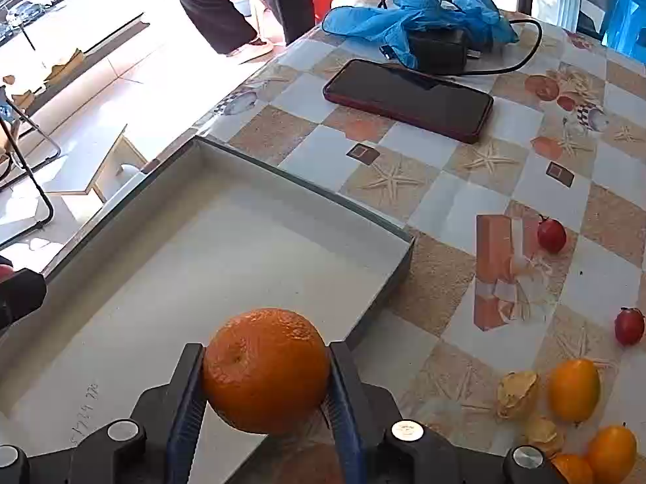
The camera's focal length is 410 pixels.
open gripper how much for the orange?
33 mm
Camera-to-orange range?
95 mm
